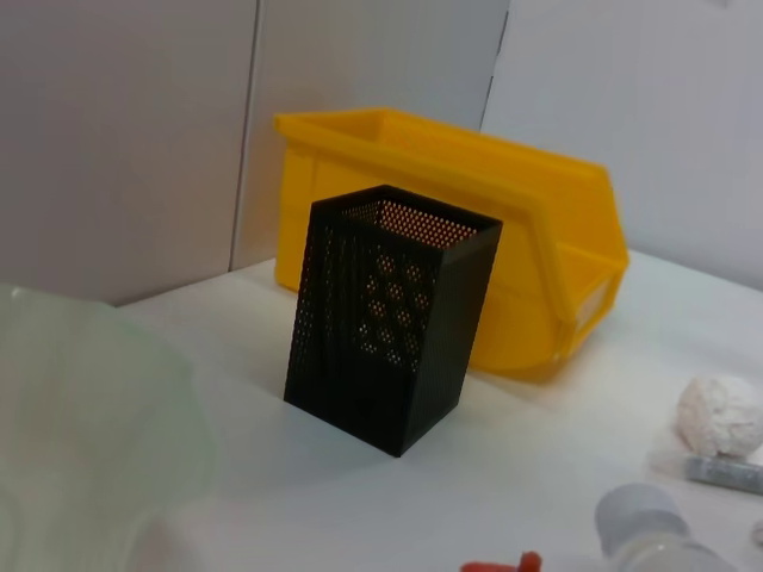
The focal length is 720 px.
As for the pen holder @ x=388, y=317 and the trash can @ x=523, y=262, the farther away is the trash can.
The real-world width of the pen holder @ x=388, y=317 is close to 9.6 centimeters.
From the lens, the paper ball @ x=720, y=414 is about 38.6 centimeters away.
